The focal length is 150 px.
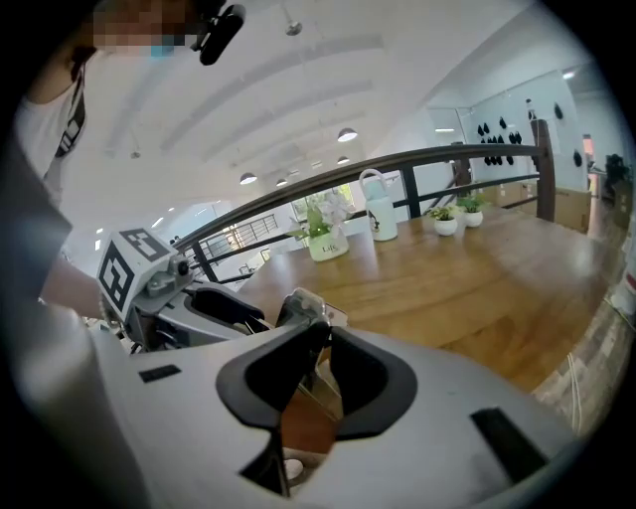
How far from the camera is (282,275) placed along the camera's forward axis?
17.89 inches

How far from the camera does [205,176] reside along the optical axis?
404.2 cm

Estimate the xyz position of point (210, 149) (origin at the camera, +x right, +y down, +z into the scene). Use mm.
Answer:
(-3205, -2992, 3345)

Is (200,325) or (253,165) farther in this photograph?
(253,165)

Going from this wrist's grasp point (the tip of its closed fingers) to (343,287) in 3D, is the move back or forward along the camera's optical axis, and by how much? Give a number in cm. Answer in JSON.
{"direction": "forward", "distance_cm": 19.5}

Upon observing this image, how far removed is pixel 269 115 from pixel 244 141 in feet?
3.74

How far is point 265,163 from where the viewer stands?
4.86 m

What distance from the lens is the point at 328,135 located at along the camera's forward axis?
13.927 feet

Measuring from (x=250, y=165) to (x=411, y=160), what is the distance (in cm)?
573.2

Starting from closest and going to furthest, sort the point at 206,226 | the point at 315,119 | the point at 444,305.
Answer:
the point at 444,305 < the point at 206,226 < the point at 315,119

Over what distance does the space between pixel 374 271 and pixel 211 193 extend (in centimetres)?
590.1

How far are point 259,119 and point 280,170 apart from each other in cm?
210.9

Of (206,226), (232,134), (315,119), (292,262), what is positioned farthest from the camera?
(315,119)

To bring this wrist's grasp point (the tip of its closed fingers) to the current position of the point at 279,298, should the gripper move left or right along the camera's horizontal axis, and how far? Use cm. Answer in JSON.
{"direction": "left", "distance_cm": 8.4}

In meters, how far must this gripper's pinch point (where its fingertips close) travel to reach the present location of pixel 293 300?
0.03

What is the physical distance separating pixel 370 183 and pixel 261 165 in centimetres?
582.3

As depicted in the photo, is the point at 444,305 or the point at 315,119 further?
the point at 315,119

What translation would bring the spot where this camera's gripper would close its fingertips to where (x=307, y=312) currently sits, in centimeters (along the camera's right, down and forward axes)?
(-0.2, -0.3, 1.0)

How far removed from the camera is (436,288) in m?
0.20

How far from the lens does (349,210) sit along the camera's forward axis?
1.323ft

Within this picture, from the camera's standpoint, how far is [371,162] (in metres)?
0.62

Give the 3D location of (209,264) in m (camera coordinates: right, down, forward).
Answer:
(-0.827, 0.108, 0.984)

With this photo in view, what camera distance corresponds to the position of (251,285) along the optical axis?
457 millimetres

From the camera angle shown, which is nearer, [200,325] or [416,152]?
[200,325]

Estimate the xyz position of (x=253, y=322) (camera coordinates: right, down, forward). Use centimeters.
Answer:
(-8.8, 9.8, 18.2)

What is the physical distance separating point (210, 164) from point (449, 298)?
6167mm

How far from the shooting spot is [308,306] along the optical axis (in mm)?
118
